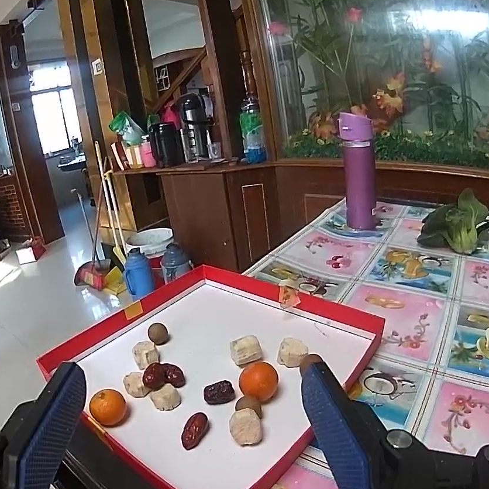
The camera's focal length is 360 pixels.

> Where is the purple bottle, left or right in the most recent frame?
right
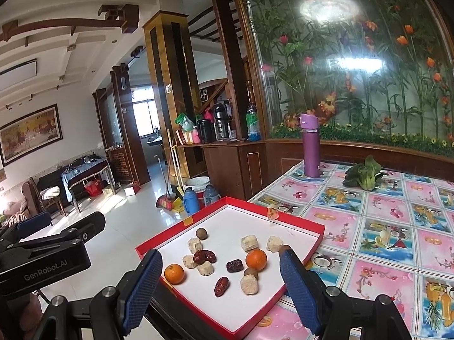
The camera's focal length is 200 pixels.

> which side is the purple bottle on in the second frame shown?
right
